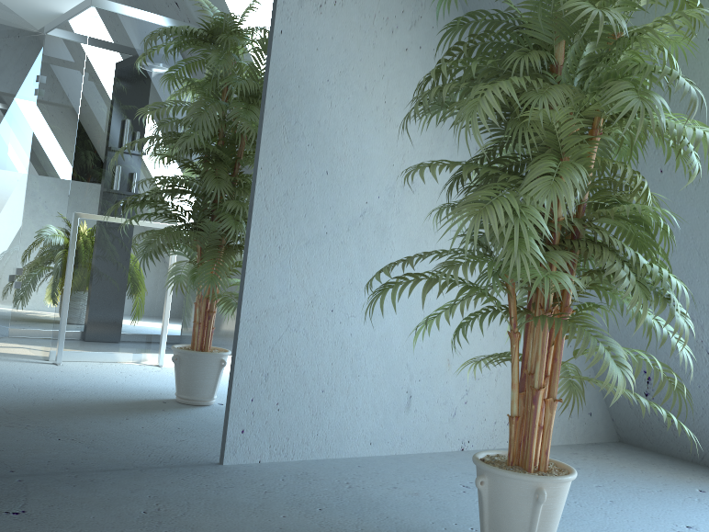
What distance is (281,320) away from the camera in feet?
9.74

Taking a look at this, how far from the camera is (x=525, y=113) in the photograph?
82.3 inches

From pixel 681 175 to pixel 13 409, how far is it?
2.42 metres

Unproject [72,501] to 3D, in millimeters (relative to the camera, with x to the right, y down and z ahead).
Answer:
(-792, 660, 2320)

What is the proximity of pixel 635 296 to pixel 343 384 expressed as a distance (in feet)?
4.68

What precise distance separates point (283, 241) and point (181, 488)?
919mm

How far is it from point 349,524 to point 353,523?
0.02 metres

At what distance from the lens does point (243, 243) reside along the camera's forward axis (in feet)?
9.45

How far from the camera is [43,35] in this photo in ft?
8.04

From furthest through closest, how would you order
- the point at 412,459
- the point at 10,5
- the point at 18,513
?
the point at 412,459 → the point at 10,5 → the point at 18,513

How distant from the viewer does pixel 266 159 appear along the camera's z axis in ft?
9.48

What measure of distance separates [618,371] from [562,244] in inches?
14.4

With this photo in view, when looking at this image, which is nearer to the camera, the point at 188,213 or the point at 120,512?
the point at 120,512

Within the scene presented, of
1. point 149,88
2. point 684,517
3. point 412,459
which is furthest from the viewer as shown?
point 412,459

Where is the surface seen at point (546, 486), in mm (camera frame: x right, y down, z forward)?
(500, 573, 2113)

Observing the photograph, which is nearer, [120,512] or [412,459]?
[120,512]

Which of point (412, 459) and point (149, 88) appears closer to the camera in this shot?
point (149, 88)

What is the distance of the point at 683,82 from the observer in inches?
70.6

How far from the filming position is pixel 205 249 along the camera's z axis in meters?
2.80

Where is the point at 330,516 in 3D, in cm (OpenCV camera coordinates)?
(-7, 74, 243)

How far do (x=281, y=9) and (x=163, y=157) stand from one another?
0.69 meters

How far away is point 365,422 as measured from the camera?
3.22 meters

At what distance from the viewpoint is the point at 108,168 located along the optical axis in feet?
8.50
